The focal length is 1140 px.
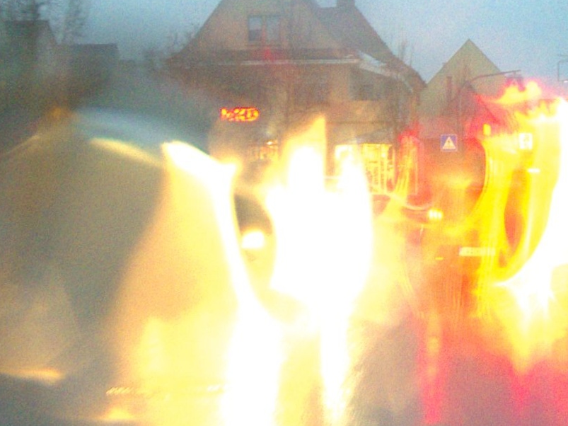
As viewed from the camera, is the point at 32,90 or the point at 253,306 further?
the point at 32,90

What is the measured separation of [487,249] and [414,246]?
3.31 feet

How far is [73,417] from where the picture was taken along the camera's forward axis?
291 inches

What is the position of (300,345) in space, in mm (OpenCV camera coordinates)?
(164, 1168, 10614)

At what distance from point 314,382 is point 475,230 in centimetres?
770

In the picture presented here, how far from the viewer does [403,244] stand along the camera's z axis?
51.5ft

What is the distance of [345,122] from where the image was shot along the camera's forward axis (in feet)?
198

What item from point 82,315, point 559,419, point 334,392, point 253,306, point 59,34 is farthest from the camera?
point 82,315

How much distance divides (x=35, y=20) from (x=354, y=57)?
43.9m

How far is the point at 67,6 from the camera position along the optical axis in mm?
17468

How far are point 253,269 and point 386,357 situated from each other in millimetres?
5923

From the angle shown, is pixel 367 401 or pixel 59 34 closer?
pixel 367 401

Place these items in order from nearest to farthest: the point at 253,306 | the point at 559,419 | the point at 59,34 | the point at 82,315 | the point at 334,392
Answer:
the point at 559,419
the point at 334,392
the point at 253,306
the point at 59,34
the point at 82,315

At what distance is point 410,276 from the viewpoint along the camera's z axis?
51.3 feet

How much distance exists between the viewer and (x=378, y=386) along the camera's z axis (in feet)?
27.6

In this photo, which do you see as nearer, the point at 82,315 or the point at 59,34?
the point at 59,34

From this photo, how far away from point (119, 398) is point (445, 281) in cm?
842

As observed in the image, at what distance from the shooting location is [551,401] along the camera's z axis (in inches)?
308

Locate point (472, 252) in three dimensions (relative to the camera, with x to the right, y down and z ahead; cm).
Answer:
(258, 53, 1558)

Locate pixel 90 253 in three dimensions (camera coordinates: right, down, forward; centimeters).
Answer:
(-319, 64, 1929)

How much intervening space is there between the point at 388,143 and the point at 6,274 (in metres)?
39.7

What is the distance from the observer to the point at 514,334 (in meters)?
15.5

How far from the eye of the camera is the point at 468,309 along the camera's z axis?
15570 mm
